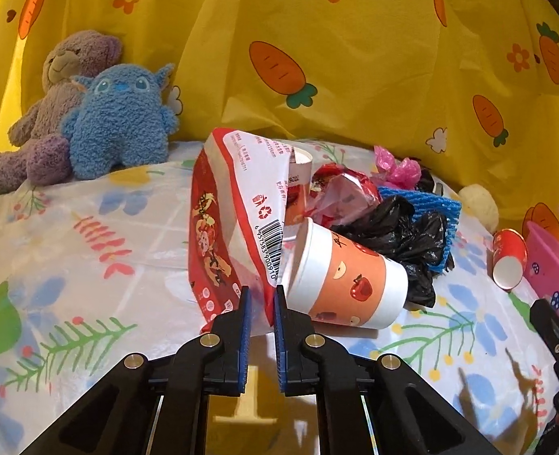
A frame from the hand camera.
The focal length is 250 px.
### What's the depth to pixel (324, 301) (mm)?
roughly 141 millimetres

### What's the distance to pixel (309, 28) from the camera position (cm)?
roughly 35.2 centimetres

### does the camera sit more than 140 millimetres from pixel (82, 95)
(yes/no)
yes

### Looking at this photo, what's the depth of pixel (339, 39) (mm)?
roughly 349 millimetres

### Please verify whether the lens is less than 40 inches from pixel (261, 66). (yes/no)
yes

